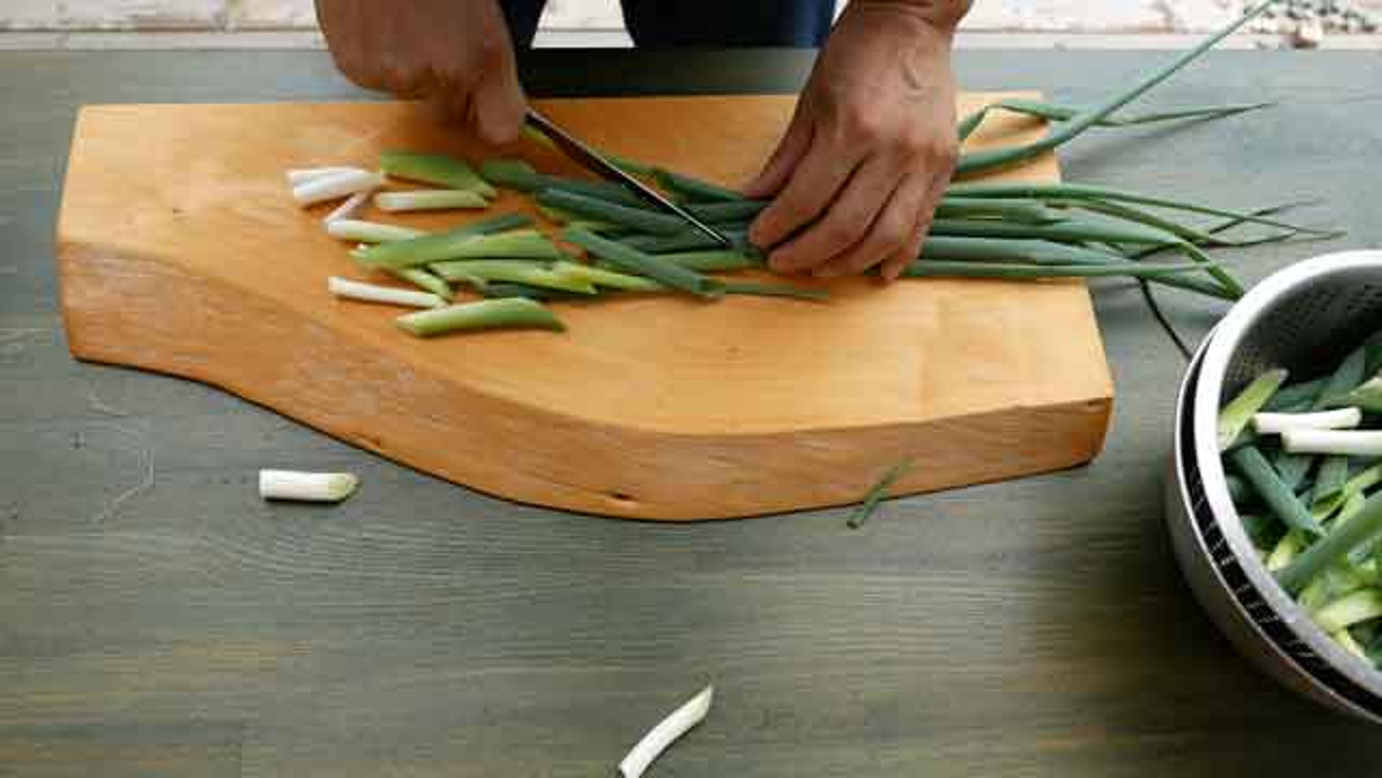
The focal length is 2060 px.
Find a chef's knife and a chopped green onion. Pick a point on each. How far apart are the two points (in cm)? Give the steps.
Chef's knife: pixel (616, 173), depth ≈ 115.1 cm
Chopped green onion: pixel (480, 318), depth ≈ 109.3 cm
Offset in the image plane ≈ 10.8 cm
Depth offset = 115.1 - 109.3 = 5.8 cm
Straight-line distance = √(offset in the image plane² + depth offset²) = √(10.8² + 5.8²) = 12.3 cm
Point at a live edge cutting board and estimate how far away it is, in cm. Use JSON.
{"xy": [577, 390], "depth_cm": 107.7}
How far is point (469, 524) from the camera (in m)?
1.07
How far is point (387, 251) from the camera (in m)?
1.11
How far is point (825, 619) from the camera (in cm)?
104.3
